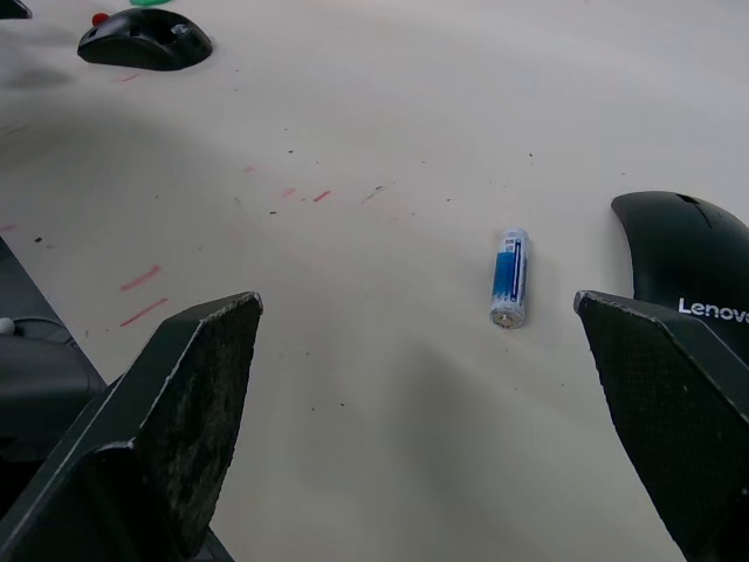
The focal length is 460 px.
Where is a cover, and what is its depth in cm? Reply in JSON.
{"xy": [686, 259], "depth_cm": 17.9}
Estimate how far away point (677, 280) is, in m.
0.17
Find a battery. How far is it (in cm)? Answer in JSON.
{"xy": [509, 278], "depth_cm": 18.6}
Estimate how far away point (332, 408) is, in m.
0.16
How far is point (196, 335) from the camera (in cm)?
6.9
